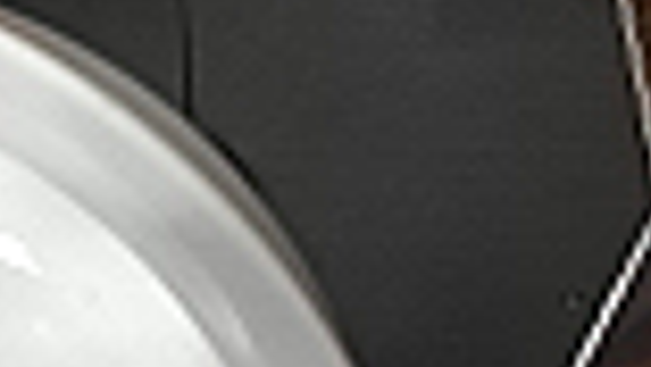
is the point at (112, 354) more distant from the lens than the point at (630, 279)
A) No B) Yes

A

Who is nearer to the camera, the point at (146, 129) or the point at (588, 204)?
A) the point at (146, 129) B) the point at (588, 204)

A

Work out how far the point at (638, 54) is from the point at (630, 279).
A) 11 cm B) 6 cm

A

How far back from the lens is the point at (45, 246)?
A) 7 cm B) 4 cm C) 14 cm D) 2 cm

C

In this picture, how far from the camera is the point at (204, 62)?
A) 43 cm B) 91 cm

A

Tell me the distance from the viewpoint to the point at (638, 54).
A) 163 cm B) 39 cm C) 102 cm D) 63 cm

B

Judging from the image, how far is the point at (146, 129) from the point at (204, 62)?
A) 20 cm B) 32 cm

B

